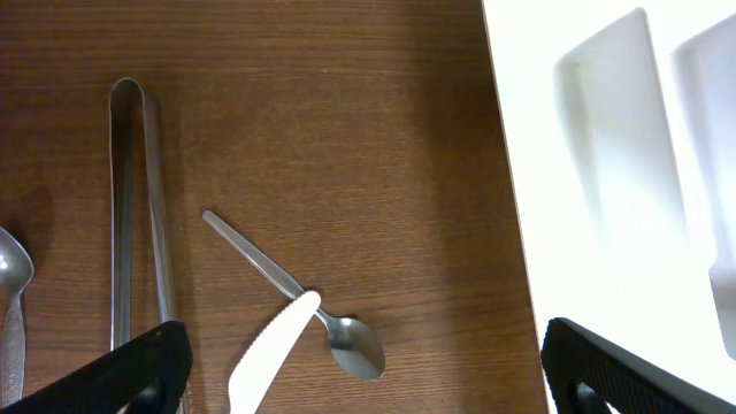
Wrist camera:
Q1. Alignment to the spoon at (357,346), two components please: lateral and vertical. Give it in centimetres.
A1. Lining the jaws up with the spoon at (357,346) requires a translation of 0.6 cm to the left and 9.2 cm down.

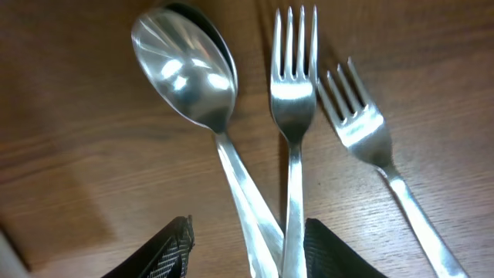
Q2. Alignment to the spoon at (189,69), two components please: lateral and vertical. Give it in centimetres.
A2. Lining the jaws up with the spoon at (189,69) requires a translation of 2.9 cm to the left and 4.9 cm up.

